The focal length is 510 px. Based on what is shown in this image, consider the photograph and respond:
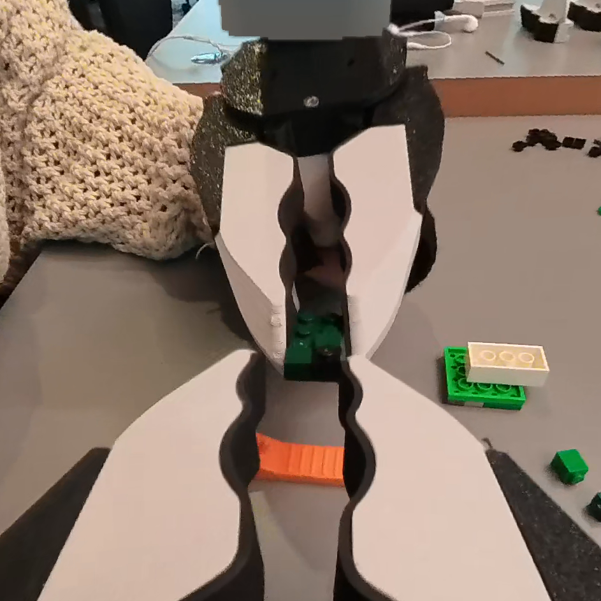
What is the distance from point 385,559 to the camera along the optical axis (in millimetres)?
67

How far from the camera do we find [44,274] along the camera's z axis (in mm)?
316

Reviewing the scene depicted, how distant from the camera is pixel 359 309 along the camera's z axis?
159mm

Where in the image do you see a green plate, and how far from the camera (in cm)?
[485,397], 21.5 cm

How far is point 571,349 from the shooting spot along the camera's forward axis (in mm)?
247

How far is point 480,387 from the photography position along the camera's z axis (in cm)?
22.1

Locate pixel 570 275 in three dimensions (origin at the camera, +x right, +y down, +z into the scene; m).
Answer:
(0.152, -0.011, 0.297)

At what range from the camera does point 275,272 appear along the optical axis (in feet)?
0.557

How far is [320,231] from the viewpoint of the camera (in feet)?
0.773

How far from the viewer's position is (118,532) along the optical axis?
0.071m
